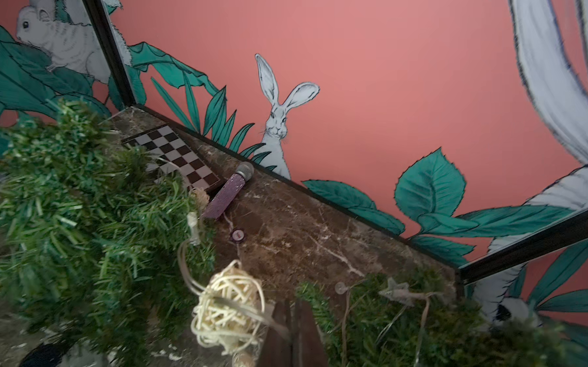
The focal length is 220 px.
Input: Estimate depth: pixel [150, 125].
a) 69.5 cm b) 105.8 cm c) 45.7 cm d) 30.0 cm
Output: a)
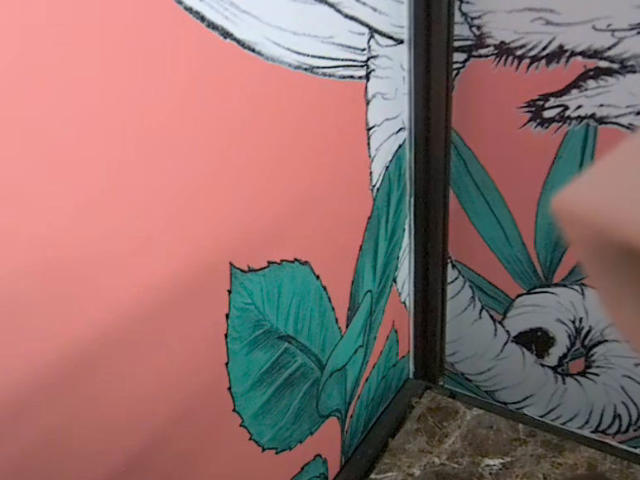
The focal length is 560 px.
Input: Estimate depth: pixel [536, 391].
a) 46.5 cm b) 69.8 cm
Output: b)
